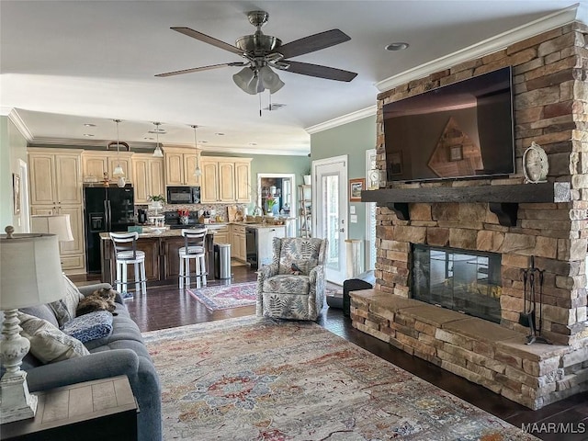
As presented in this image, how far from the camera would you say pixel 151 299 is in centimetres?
600

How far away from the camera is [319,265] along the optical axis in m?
5.11

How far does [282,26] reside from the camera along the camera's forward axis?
2.97 meters

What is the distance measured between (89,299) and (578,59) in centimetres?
431

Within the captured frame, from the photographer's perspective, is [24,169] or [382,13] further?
[24,169]

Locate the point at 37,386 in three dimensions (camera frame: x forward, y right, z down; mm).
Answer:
(1995, -1265, 817)

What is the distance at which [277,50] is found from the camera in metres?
2.66

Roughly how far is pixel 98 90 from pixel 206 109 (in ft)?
4.73

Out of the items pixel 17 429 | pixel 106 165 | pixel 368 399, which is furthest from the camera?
pixel 106 165

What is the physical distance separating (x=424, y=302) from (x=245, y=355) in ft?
6.21

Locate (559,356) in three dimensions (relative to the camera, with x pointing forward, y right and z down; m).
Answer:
(2.86, 1.87, 0.96)

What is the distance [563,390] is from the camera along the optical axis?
2.94 meters

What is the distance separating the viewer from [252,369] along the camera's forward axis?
354 centimetres

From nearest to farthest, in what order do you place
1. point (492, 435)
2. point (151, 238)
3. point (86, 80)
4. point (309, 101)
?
point (492, 435) → point (86, 80) → point (309, 101) → point (151, 238)

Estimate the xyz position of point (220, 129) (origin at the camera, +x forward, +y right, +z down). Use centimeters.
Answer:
(726, -132, -164)

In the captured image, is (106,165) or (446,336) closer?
(446,336)

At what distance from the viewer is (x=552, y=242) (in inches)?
118

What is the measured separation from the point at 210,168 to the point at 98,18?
669 cm

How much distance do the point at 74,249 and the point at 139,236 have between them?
231 cm

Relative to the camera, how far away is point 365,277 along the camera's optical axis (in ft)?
17.4

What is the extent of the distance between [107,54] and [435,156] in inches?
121

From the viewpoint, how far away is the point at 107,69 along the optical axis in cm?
386
